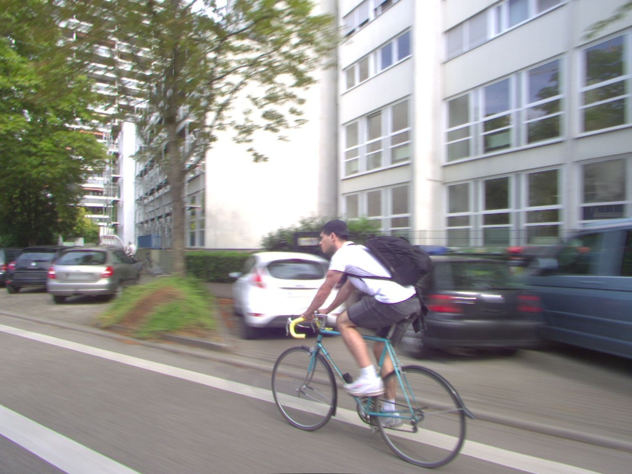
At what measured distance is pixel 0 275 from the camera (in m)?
13.5

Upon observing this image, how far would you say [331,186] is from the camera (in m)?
23.2

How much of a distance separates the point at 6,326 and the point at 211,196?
1248cm

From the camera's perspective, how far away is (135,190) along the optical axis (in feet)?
113

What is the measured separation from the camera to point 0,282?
51.6ft

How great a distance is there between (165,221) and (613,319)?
27875mm

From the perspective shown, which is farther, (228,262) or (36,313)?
(228,262)

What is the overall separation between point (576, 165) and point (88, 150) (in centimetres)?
2137

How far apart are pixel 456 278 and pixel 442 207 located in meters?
16.0

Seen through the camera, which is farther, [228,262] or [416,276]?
[228,262]

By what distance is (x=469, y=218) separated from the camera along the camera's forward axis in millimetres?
17243

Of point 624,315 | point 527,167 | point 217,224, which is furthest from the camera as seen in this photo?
point 217,224

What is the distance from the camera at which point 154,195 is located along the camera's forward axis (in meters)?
30.2

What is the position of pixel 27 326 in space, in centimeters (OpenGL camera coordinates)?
(-553, -166, -739)

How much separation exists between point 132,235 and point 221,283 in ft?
74.1

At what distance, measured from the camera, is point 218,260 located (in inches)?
617

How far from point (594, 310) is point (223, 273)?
497 inches

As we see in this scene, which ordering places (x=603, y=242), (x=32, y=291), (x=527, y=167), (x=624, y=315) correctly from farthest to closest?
(x=527, y=167) → (x=32, y=291) → (x=603, y=242) → (x=624, y=315)

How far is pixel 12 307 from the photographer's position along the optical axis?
956 cm

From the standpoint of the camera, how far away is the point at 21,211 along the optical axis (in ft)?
82.5

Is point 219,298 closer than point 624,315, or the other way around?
point 624,315

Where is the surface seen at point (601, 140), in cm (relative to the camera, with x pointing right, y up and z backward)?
(915, 298, -1254)

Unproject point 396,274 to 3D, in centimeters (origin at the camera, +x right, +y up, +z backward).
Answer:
(57, -26, -274)
